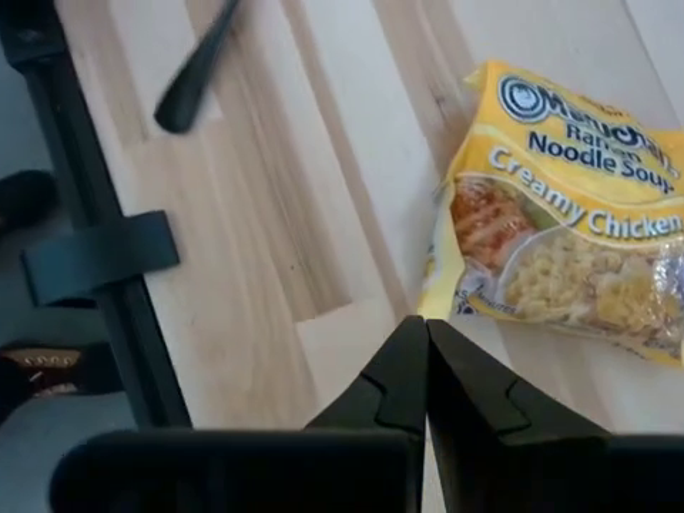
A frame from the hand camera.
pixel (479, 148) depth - 17.5 cm.
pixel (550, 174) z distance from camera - 17.4 cm.
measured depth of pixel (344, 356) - 20.6 cm.
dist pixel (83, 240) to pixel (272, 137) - 9.1 cm.
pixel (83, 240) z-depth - 20.1 cm.
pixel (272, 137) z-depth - 21.6 cm.
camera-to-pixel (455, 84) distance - 22.4 cm.
